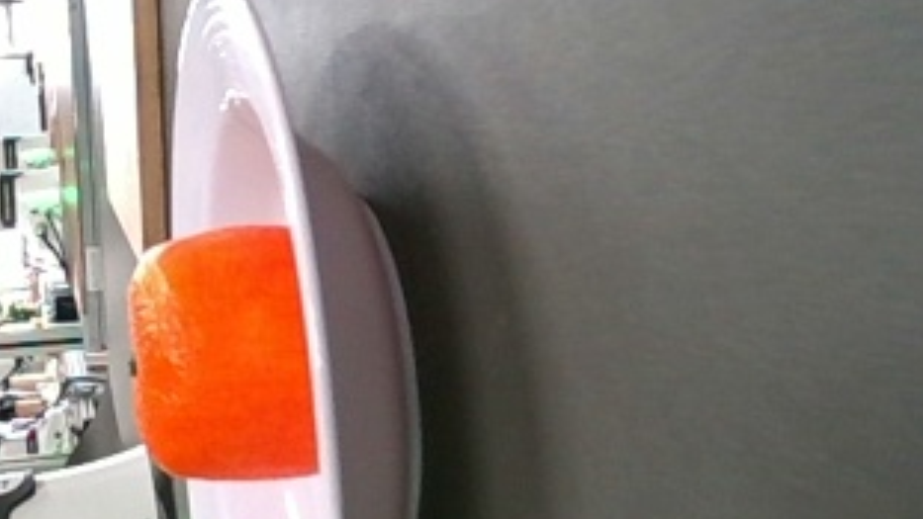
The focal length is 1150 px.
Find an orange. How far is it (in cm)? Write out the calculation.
Location: (227, 354)
Edges: (212, 229), (229, 477)
Apparent size = √((229 − 212)² + (477 − 229)²) = 249 px
True size ≈ 5.9 cm
Distance = focal length × true size / apparent size = 1150 × 5.9 / 249 = 27.2 cm
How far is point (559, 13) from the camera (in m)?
0.174
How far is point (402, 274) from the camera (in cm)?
25.5
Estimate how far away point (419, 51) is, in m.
0.237
